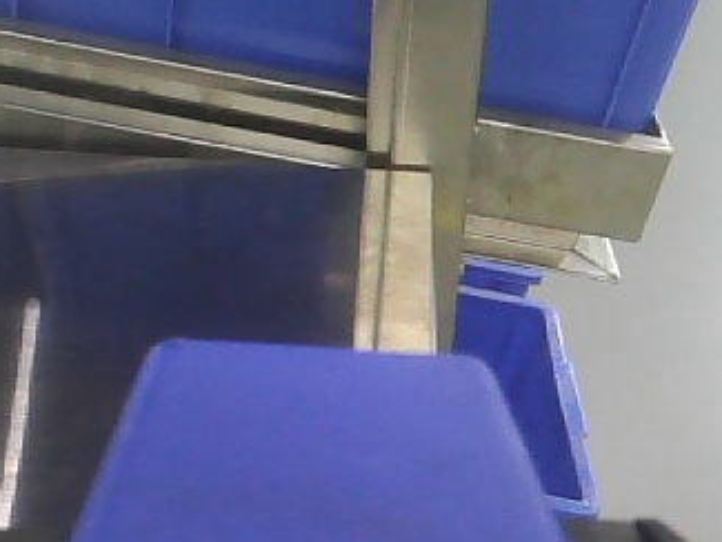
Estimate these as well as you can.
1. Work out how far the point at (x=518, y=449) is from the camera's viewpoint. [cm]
Around 9.7 cm.
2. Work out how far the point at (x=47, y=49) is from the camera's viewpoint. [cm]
Around 68.5 cm.
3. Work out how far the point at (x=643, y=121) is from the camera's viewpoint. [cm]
Around 72.4 cm.
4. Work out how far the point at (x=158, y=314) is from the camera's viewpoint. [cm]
Around 51.5 cm.
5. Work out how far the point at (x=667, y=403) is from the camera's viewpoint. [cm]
Around 170.4 cm.
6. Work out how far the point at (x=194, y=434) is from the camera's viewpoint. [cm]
Around 9.6 cm.
